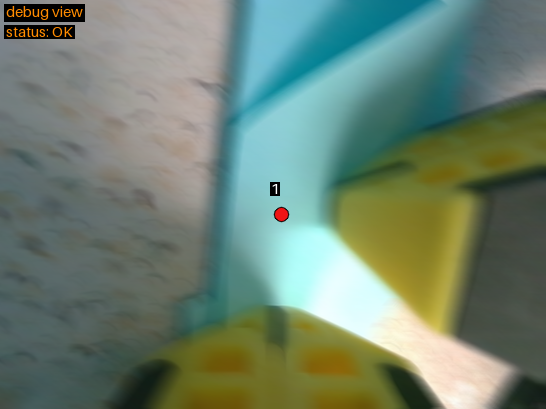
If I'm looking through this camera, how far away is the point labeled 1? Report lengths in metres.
0.086 m
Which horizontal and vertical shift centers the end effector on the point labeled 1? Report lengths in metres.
right by 0.001 m, up by 0.031 m
